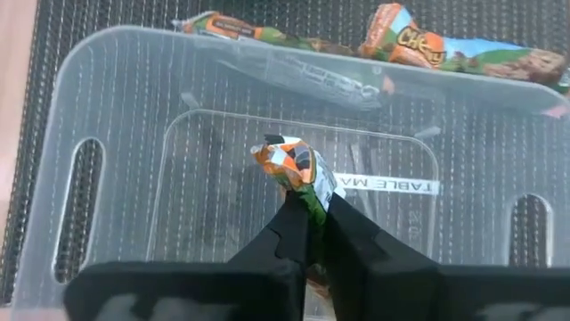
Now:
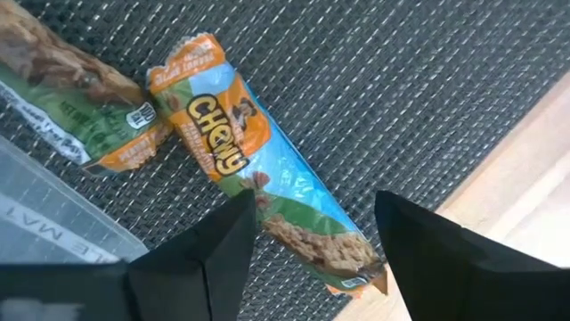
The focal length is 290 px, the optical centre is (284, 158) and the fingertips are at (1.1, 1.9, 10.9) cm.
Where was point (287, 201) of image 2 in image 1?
[486, 55]
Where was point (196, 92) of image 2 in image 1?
[397, 31]
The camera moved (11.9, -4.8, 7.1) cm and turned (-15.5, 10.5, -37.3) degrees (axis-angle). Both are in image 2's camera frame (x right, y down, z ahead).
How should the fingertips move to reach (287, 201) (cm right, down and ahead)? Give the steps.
In image 1: (486, 55)
Lens distortion: small
Without the rotation = (486, 55) rotated by (15.5, -10.5, 37.3) degrees = (471, 109)
Disparity in x = 471 - 287 = 184 px
Pixels from centre = 471 - 284 = 187 px
Depth = (focal length × move right - pixels from centre × move ahead) / disparity = (290 × 11.9 - 187 × 7.1) / 184 = (3451 - 1327.7) / 184 = 2123.3 / 184 = 11.5 cm
Right of the camera = (x - centre x) × depth / focal length = (287 - 284) × 11.5 / 290 = 0.1 cm
Down from the camera = (y - centre y) × depth / focal length = (201 - 158) × 11.5 / 290 = 1.7 cm
Offset = (right, down, depth) - fingertips = (0.1, 1.7, 11.5) - (1.1, 1.9, 10.9) = (-1.0, -0.2, 0.6) cm
Between the fingers? maybe
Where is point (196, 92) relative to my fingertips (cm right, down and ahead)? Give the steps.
In image 1: (397, 31)
Lens distortion: small
Without the rotation = (397, 31) rotated by (15.5, -10.5, 37.3) degrees = (432, 33)
Disparity in x = 432 - 196 = 236 px
Pixels from centre = 432 - 284 = 148 px
Depth = (focal length × move right - pixels from centre × move ahead) / disparity = (290 × 11.9 - 148 × 7.1) / 236 = (3451 - 1050.8) / 236 = 2400.2 / 236 = 10.2 cm
Right of the camera = (x - centre x) × depth / focal length = (196 - 284) × 10.2 / 290 = -3.1 cm
Down from the camera = (y - centre y) × depth / focal length = (92 - 158) × 10.2 / 290 = -2.3 cm
Offset = (right, down, depth) - fingertips = (-3.1, -2.3, 10.2) - (1.1, 1.9, 10.9) = (-4.2, -4.2, -0.7) cm
Between the fingers? no
